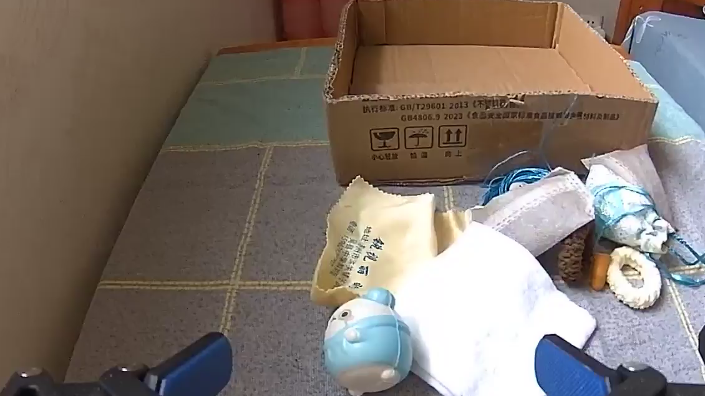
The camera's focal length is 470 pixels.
Judging by the image, how wide do you think the round pale-blue plush toy at x=366, y=347 is?
Answer:
0.046 m
Between the round pale-blue plush toy at x=366, y=347 and the white folded cloth at x=493, y=330, what's closest to the camera?
Answer:
the round pale-blue plush toy
